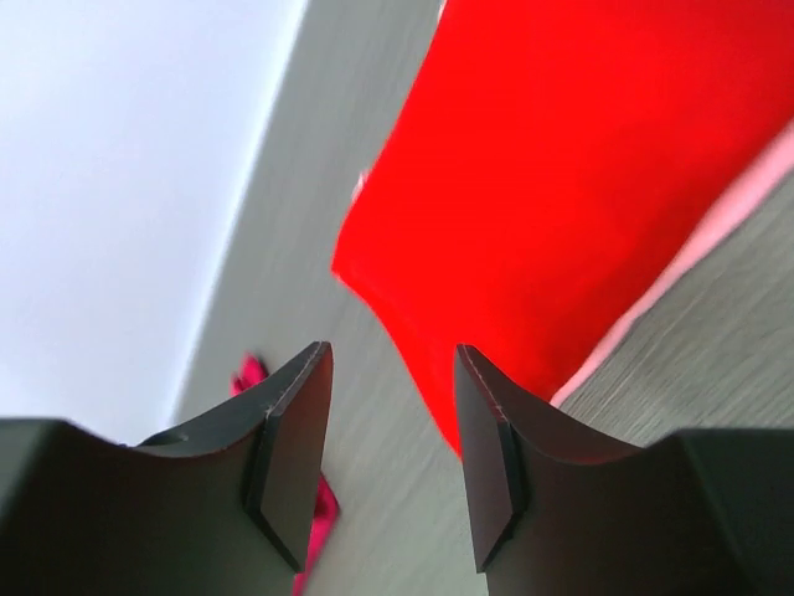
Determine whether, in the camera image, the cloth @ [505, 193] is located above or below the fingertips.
Above

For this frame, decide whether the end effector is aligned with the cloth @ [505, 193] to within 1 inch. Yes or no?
No

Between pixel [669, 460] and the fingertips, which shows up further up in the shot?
The fingertips

